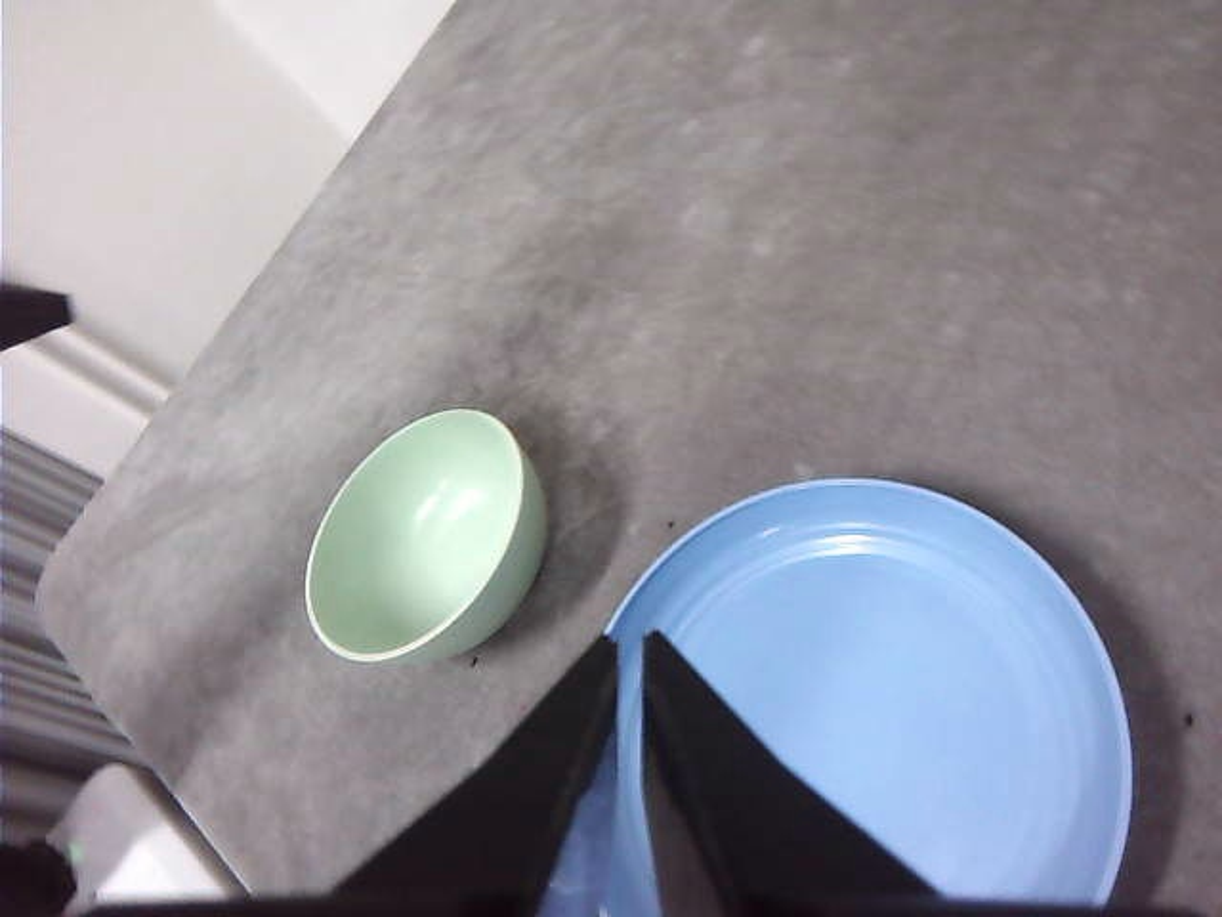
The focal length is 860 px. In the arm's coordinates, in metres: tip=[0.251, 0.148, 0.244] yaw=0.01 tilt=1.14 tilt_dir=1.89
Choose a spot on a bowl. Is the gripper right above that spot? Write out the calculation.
Bowl: pixel (424, 533)
Going straight down, the gripper lands: below the image
Offset right in the image ~ -0.254 m
Offset up in the image ~ 0.214 m
Image right, in the arm's axes = (cos(yaw), sin(yaw)) = (cos(0.01), sin(0.01)) = (1.000, 0.010)
Image up, in the arm's axes = (-sin(yaw), cos(yaw)) = (-0.010, 1.000)
Move = offset right * image right + offset up * image up = -0.254 * (1.000, 0.010) + 0.214 * (-0.010, 1.000) = (-0.256, 0.211) m
New position = tip + move = (0.251, 0.148) + (-0.256, 0.211) = (-0.005, 0.359) m
Length of the move = sqrt((-0.256)**2 + 0.211**2) = 0.332 m
Lined up (within 0.02 m)? 0.332 >= 0.02, so no
